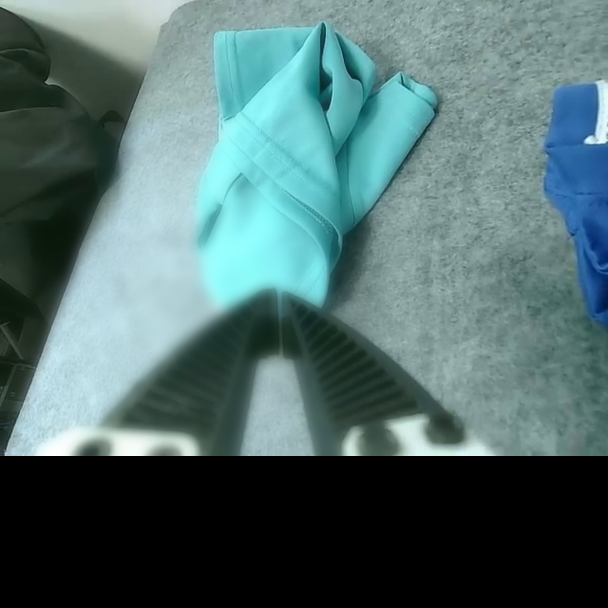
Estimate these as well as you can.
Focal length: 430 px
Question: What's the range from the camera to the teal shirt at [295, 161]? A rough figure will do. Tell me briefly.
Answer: Close to 10 in.

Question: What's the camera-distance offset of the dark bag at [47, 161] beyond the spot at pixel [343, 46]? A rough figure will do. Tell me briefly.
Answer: Roughly 6 in farther from the camera.

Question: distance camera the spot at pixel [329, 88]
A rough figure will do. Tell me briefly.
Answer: Estimated at 11 in.

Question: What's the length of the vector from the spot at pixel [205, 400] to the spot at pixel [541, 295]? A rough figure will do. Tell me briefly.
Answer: Just about 6 in.

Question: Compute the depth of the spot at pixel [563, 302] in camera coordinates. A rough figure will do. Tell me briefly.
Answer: About 7 in from the camera.

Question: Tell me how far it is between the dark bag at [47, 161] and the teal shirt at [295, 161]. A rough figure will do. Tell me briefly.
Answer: I'd say 12 in.

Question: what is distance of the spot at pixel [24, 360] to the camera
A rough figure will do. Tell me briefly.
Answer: The camera is 57 in from the spot at pixel [24, 360].

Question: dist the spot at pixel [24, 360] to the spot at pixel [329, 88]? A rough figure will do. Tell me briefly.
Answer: Roughly 64 in.

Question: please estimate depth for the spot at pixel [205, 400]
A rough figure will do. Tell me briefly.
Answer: Maybe 3 in.

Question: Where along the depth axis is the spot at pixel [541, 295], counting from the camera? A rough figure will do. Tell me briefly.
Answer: Around 8 in.

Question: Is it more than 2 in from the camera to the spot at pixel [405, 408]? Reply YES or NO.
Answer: YES.

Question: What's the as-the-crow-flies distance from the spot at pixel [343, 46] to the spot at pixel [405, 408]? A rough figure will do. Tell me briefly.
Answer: approx 10 in

